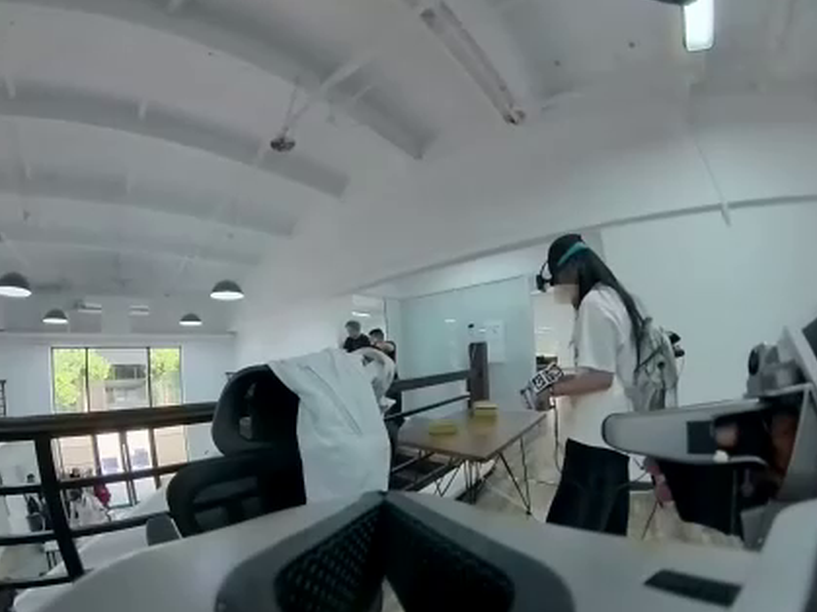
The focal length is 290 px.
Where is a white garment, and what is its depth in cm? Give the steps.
Location: (334, 421)
Opposite edges: (296, 435), (381, 412)
Size in pixels = sqrt((381 - 296)^2 + (435 - 412)^2) = 88 px
True size ≈ 14.2 cm
Depth = focal length * true size / size in pixels = 290 * 14.2 / 88 = 46.8 cm
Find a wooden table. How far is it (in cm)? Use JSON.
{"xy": [492, 425], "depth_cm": 181.3}
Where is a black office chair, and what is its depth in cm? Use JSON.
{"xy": [234, 480], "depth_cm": 47.1}
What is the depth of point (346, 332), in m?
4.78
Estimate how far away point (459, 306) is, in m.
5.04
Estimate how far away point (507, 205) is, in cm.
272.5
